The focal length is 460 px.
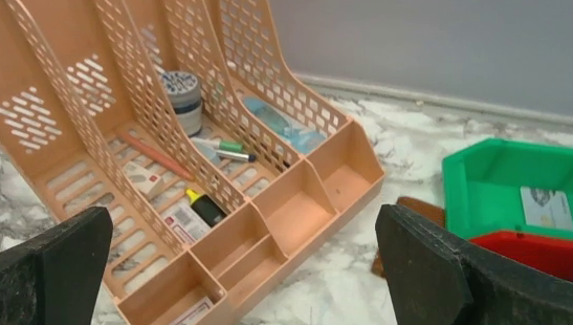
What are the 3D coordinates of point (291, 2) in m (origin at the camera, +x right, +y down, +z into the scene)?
(0.006, -0.215, 0.610)

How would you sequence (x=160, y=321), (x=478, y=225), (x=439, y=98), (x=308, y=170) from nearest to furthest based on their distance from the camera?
(x=160, y=321), (x=308, y=170), (x=478, y=225), (x=439, y=98)

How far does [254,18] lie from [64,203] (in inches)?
13.12

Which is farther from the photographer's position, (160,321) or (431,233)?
(160,321)

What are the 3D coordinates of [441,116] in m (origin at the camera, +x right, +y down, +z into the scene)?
(0.221, -0.065, 0.659)

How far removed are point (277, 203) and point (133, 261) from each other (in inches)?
7.12

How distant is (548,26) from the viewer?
556 millimetres

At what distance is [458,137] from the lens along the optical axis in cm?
63.7

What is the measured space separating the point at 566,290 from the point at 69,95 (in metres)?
0.463

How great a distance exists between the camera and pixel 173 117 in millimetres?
498

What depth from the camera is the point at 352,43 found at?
642 millimetres

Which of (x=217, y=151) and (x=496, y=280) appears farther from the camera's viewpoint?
(x=217, y=151)

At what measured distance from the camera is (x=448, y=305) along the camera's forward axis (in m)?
0.098

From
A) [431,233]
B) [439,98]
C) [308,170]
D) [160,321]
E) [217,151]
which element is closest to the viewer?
[431,233]

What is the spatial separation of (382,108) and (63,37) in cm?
43.0

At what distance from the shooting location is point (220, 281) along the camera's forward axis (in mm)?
463

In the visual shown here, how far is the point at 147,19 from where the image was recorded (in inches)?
21.50

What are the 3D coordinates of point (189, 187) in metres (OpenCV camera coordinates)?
(-0.125, 0.031, 0.577)

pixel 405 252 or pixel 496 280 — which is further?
pixel 405 252

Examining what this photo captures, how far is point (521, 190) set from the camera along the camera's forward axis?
58.7cm

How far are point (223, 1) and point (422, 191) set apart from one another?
0.350 metres

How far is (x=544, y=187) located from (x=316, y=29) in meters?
0.360

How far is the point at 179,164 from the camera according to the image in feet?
1.933
